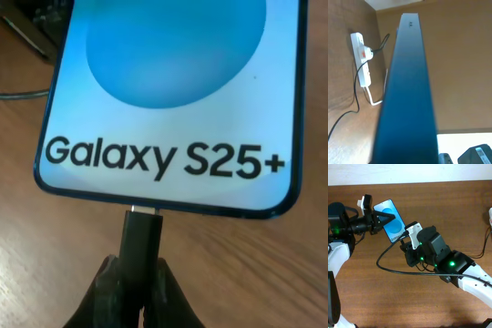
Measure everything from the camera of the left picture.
1. What is the fingertip distance to the charger at 144,238?
1.7cm
2. teleop check: sideways distance from claw to the phone at 170,100?
right: 0.8cm
3. quick one: wrist camera frame, up or down for the fingers to point at the phone at 170,100
up
4. What advance is still needed to bring the fingertips level with the phone at 170,100?
1.2cm
